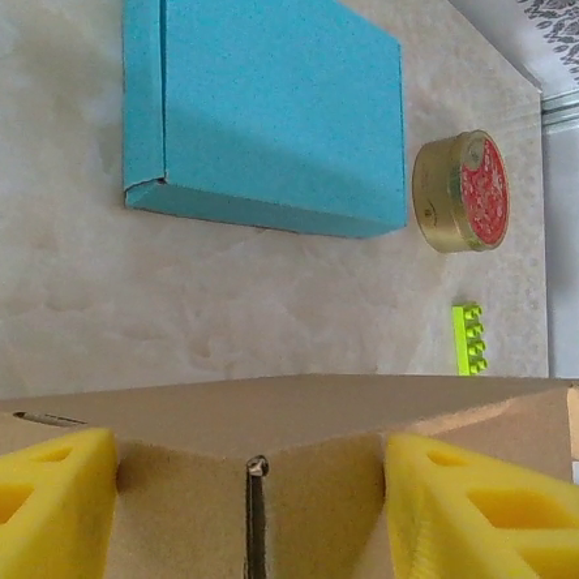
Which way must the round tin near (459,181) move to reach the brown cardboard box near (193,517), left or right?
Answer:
left
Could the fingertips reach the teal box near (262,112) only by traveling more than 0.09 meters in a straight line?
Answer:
yes
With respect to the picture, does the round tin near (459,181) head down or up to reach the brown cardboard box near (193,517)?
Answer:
down
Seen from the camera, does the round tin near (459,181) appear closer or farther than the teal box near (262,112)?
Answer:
farther
